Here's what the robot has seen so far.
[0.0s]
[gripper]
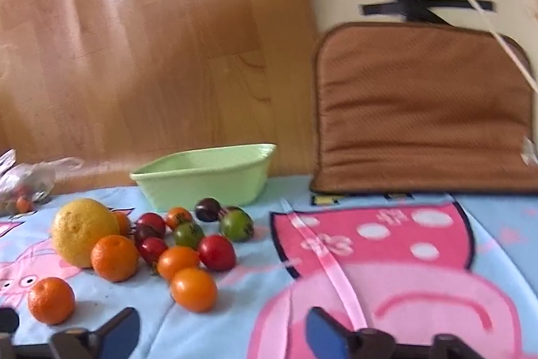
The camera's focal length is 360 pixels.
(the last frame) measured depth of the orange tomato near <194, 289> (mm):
231
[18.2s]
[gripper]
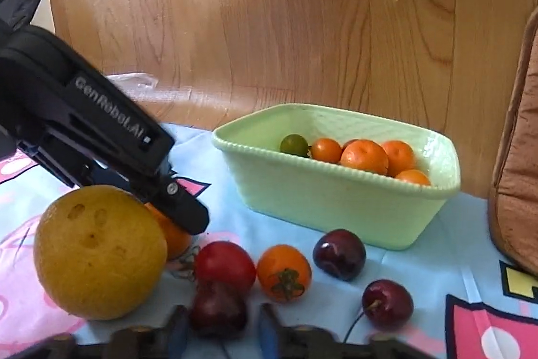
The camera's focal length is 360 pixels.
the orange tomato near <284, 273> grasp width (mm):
25
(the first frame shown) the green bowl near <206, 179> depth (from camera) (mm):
399
